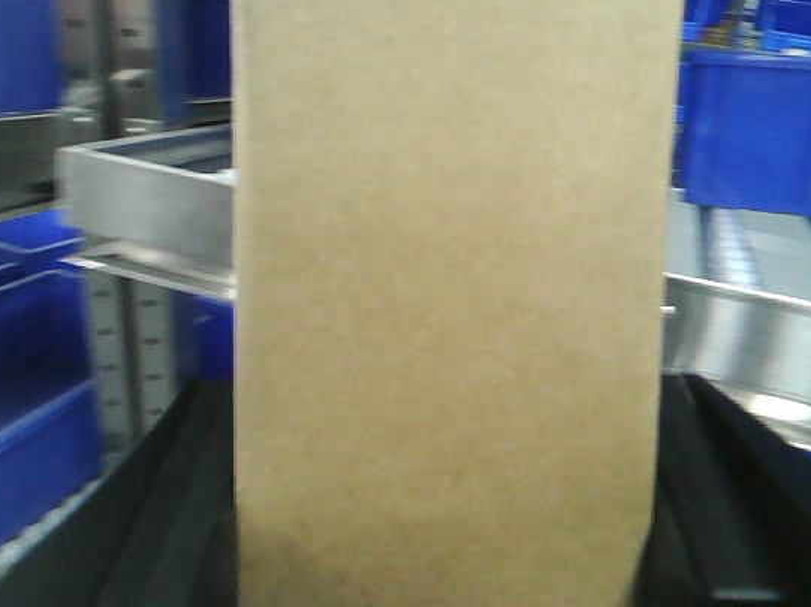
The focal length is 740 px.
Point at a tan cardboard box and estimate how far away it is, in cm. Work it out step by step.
Location: (448, 233)
Edges: (235, 248), (663, 248)
Size in the image = 663 − 235 = 428 px
True size ≈ 5.0 cm
Distance = focal length × true size ÷ size in the image = 740 × 5.0 ÷ 428 = 8.6 cm
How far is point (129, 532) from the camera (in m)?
0.075
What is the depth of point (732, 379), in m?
0.539
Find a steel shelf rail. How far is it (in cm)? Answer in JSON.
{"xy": [784, 340], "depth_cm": 51.5}
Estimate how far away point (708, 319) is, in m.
0.529
